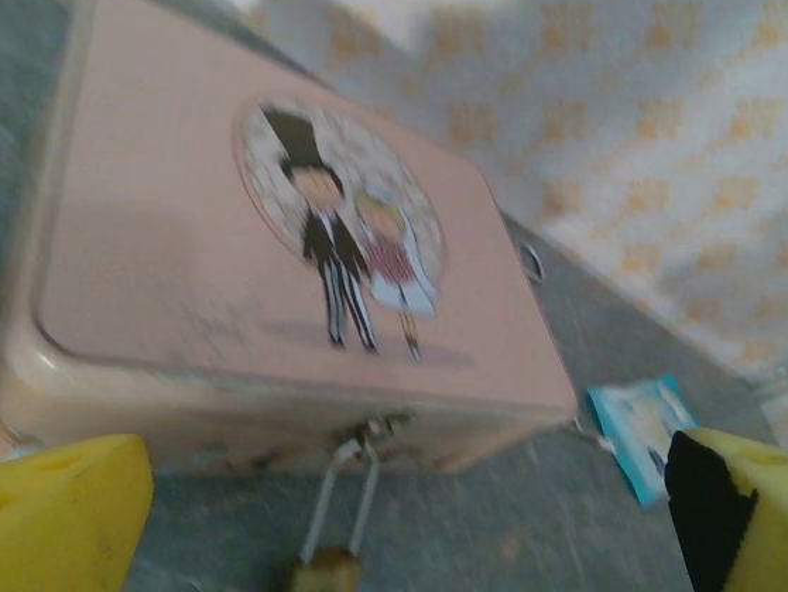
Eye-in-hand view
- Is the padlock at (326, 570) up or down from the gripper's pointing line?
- down
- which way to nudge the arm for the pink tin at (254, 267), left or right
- left
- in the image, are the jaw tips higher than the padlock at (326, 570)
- yes
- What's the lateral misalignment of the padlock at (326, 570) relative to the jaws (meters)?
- 0.030 m to the left
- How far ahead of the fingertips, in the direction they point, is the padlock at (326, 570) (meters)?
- 0.067 m
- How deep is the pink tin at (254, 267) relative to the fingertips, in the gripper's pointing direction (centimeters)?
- 10.0 cm
